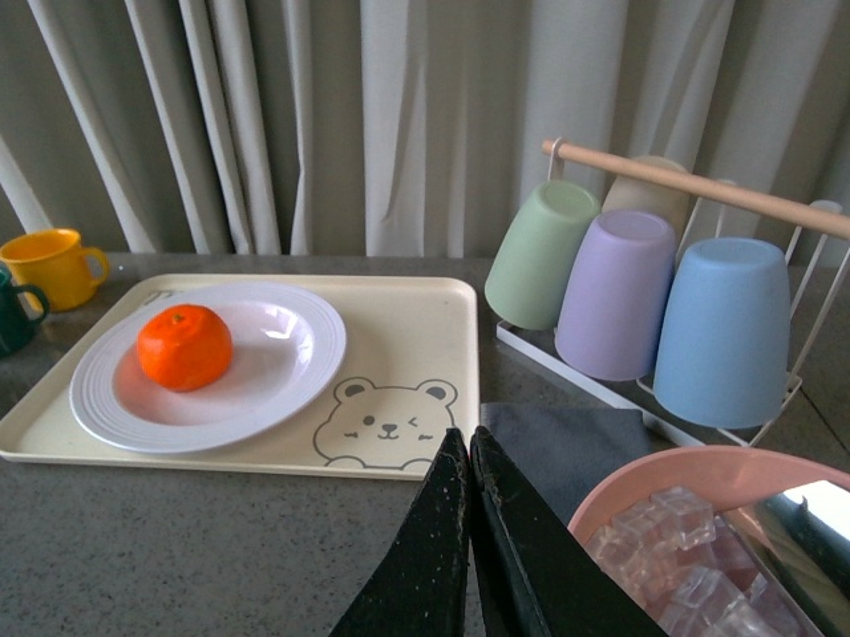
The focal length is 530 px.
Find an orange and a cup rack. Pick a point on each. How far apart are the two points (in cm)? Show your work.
Orange: pixel (183, 345), depth ≈ 42.0 cm
Cup rack: pixel (821, 218), depth ≈ 32.1 cm
Offset across the image ≈ 44.3 cm
Depth offset = 42.0 - 32.1 = 9.9 cm
Total distance = sqrt(offset across the image^2 + depth offset^2) = sqrt(44.3^2 + 9.9^2) = 45.4 cm
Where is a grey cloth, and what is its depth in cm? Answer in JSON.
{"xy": [565, 447], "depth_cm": 37.3}
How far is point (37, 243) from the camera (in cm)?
58.0
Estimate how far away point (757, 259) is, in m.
0.298
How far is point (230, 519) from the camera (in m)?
0.350
